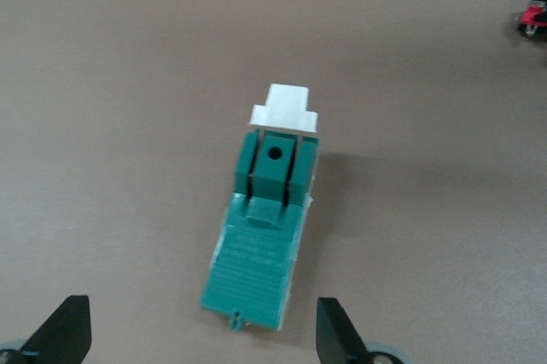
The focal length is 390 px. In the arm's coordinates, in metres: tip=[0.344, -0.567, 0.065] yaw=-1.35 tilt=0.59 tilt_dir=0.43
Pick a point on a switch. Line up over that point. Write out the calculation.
Switch: pixel (266, 218)
Where the gripper would land: (229, 335)
Offset right in the picture ≈ 0.028 m
Offset up in the picture ≈ 0.058 m
Picture right, in the arm's axes = (cos(yaw), sin(yaw)) = (cos(-1.35), sin(-1.35)) = (0.219, -0.976)
Picture up, in the arm's axes = (-sin(yaw), cos(yaw)) = (0.976, 0.219)
Move = offset right × picture right + offset up × picture up = 0.028 × (0.219, -0.976) + 0.058 × (0.976, 0.219) = (0.063, -0.015) m
Target = tip + move = (0.344, -0.567) + (0.063, -0.015) = (0.407, -0.582) m
Length of the move = √(0.063² + (-0.015)²) = 0.065 m
Already lined up (within 0.02 m)? 0.065 ≥ 0.02, so no
